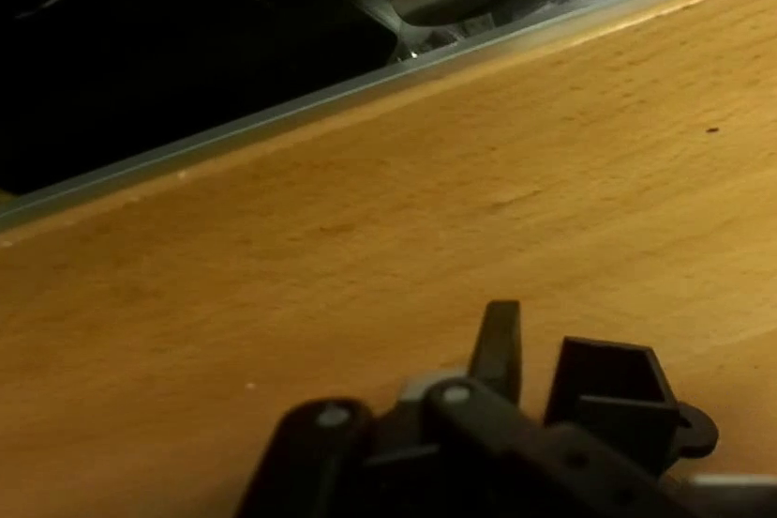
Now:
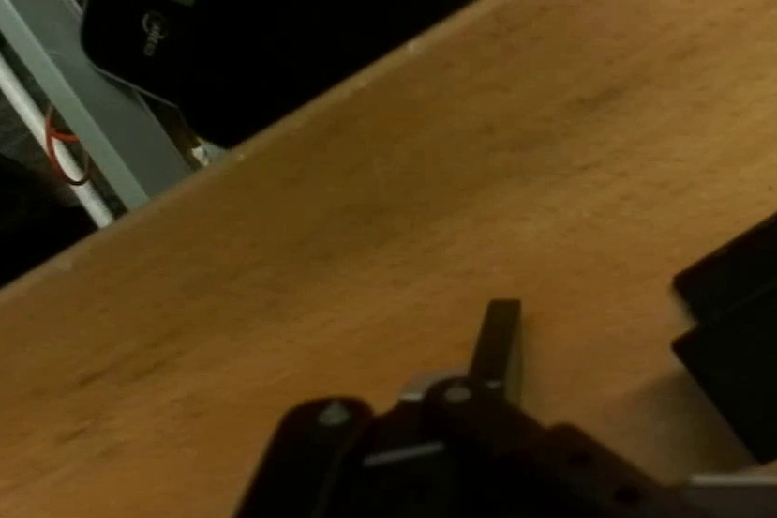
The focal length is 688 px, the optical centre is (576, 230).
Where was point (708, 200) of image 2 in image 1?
[414, 304]
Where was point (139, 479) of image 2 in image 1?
out of view
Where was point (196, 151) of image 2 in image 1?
out of view
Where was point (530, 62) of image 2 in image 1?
[284, 199]
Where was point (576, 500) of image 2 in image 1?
on the gripper
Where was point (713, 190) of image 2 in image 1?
[418, 297]
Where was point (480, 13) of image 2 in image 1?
[244, 160]
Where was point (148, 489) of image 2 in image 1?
out of view
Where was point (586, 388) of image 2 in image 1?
hidden
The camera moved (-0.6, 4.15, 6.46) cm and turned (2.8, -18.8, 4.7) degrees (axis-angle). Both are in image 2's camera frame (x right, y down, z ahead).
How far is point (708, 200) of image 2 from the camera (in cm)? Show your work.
In image 1: (414, 304)
Lens distortion: small
With the camera's turn undone = (414, 304) rotated by (-2.8, 18.8, -4.7) degrees = (650, 340)
Parallax in y = 340 - 200 = 140 px
Pixels from centre = 340 - 230 = 110 px
Depth = (focal length * move down - pixels from centre * move ahead) / parallax = (688 * 4.15 - 110 * 6.46) / 140 = (2855.2 - 710.6) / 140 = 2144.6 / 140 = 15.3 cm
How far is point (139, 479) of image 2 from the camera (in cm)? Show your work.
In image 1: out of view, so can't triangulate
Depth by eye ~ 20.2 cm
